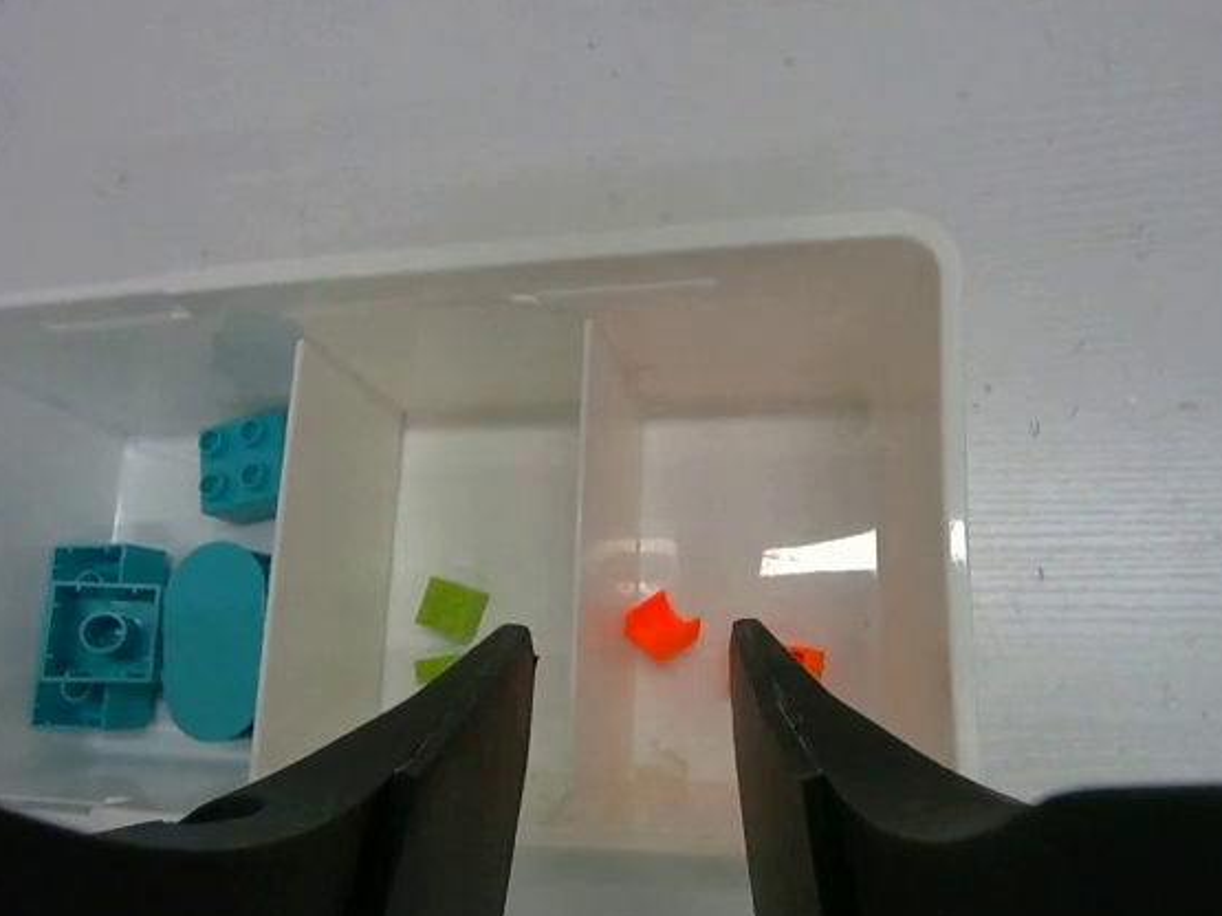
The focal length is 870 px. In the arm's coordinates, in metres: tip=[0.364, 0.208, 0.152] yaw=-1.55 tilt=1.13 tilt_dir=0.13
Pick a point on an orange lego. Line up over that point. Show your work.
Orange lego: at (659, 624)
Going straight down, the gripper lands at: (736, 688)
Error right in the picture ~ -0.022 m
Error up in the picture ~ 0.019 m
Picture right, in the arm's axes = (cos(yaw), sin(yaw)) = (cos(-1.55), sin(-1.55)) = (0.021, -1.000)
Picture up, in the arm's axes = (-sin(yaw), cos(yaw)) = (1.000, 0.021)
Move = error right * picture right + error up * picture up = -0.022 * (0.021, -1.000) + 0.019 * (1.000, 0.021) = (0.019, 0.022) m
Goal = tip + move = (0.364, 0.208) + (0.019, 0.022) = (0.383, 0.230) m
Distance to move = sqrt(0.019**2 + 0.022**2) = 0.029 m
Already lined up (within 0.02 m)? 0.029 >= 0.02, so no
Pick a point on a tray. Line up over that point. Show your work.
Tray: at (613, 269)
Going straight down, the gripper lands at: (736, 688)
Error right in the picture ~ -0.012 m
Error up in the picture ~ 0.091 m
Picture right, in the arm's axes = (cos(yaw), sin(yaw)) = (cos(-1.55), sin(-1.55)) = (0.021, -1.000)
Picture up, in the arm's axes = (-sin(yaw), cos(yaw)) = (1.000, 0.021)
Move = error right * picture right + error up * picture up = -0.012 * (0.021, -1.000) + 0.091 * (1.000, 0.021) = (0.091, 0.014) m
Goal = tip + move = (0.364, 0.208) + (0.091, 0.014) = (0.455, 0.222) m
Distance to move = sqrt(0.091**2 + 0.014**2) = 0.092 m
Already lined up (within 0.02 m)? 0.092 >= 0.02, so no
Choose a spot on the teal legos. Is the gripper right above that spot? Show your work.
Teal legos: at (106, 630)
Going straight down, the gripper lands at: (736, 688)
Error right in the picture ~ -0.200 m
Error up in the picture ~ 0.021 m
Picture right, in the arm's axes = (cos(yaw), sin(yaw)) = (cos(-1.55), sin(-1.55)) = (0.021, -1.000)
Picture up, in the arm's axes = (-sin(yaw), cos(yaw)) = (1.000, 0.021)
Move = error right * picture right + error up * picture up = -0.200 * (0.021, -1.000) + 0.021 * (1.000, 0.021) = (0.017, 0.200) m
Goal = tip + move = (0.364, 0.208) + (0.017, 0.200) = (0.381, 0.408) m
Distance to move = sqrt(0.017**2 + 0.200**2) = 0.201 m
Lined up (within 0.02 m)? 0.201 >= 0.02, so no
